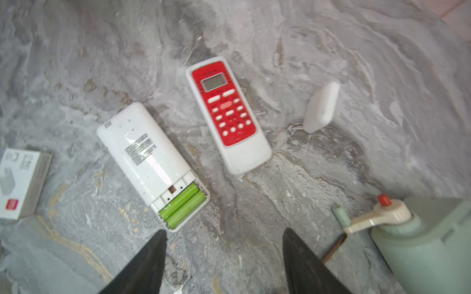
The approach-axis offset between the TCP and the small rounded white plastic lid located at column 321, row 106 is twelve centimetres.
Aligning the claw with the white remote located at column 145, row 152 in the gripper's own frame takes eight centimetres to the left and zero centimetres up.
The camera is separated from the white remote located at column 145, row 152 by seventeen centimetres.
Pointing the TCP at the small rounded white plastic lid located at column 321, row 106 means moving it in the image up.
The off-center distance of the small rounded white plastic lid located at column 321, row 106 from the gripper centerline is eleven centimetres to the right.
The red remote located at column 227, row 112 is located thirteen centimetres from the end effector's fingertips.
